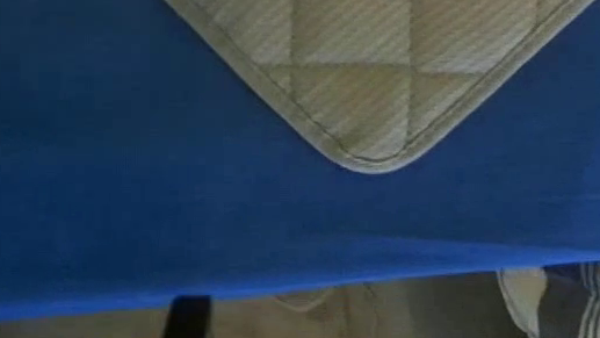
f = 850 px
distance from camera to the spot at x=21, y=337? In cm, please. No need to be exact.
136 centimeters

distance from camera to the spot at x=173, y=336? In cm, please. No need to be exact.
14 centimeters

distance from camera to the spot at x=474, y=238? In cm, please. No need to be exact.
42 centimeters

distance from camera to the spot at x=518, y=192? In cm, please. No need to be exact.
42 centimeters

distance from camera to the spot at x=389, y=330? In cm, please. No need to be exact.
137 centimeters

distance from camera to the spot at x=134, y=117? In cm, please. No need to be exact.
40 centimeters

